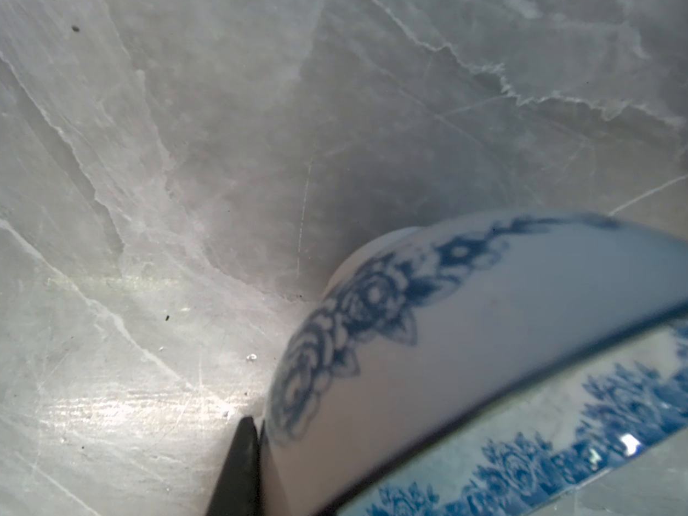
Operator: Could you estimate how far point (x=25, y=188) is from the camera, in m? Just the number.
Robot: 0.108
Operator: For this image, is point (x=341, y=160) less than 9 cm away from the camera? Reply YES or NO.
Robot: NO
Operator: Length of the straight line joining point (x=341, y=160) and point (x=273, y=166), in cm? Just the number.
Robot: 2.5
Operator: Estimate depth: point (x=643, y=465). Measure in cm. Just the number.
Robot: 21.4
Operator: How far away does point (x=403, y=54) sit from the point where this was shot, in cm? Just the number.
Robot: 12.9
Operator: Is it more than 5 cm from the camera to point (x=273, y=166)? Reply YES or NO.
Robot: YES
